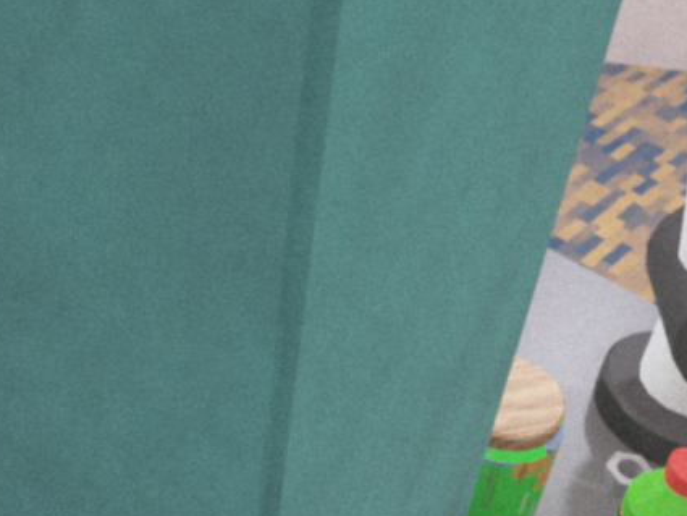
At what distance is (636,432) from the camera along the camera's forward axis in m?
0.79

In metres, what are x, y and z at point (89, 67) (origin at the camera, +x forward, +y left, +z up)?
(0.253, 0.062, 0.046)

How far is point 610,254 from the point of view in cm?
262.3

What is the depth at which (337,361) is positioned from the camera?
0.30 meters

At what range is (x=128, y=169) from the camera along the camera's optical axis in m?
0.26

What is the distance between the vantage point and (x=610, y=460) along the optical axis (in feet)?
2.51

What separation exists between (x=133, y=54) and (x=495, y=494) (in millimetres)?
504

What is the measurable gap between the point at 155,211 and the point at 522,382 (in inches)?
18.55

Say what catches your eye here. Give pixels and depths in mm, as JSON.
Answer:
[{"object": "nut", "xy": [621, 468], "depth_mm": 774}]

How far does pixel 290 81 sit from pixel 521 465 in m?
0.49

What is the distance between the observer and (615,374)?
0.82m

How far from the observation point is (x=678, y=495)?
24.43 inches

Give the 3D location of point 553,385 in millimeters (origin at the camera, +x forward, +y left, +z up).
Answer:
(696, -142, -86)

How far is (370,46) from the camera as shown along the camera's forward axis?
0.23m
